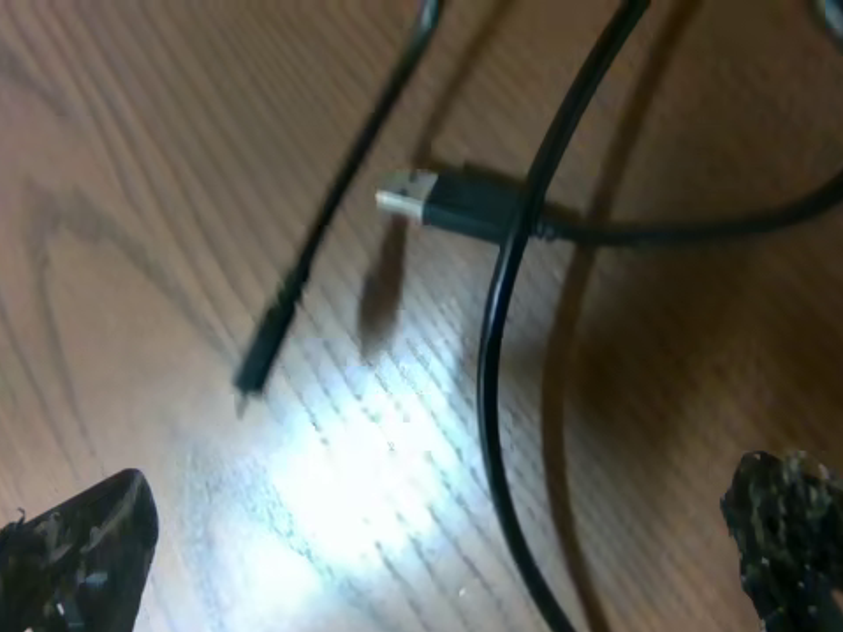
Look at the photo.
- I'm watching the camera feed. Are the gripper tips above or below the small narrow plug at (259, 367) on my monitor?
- below
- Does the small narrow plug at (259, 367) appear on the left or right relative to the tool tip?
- left
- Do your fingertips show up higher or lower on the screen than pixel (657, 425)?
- lower
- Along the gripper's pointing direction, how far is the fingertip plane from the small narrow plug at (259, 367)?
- 7.7 cm
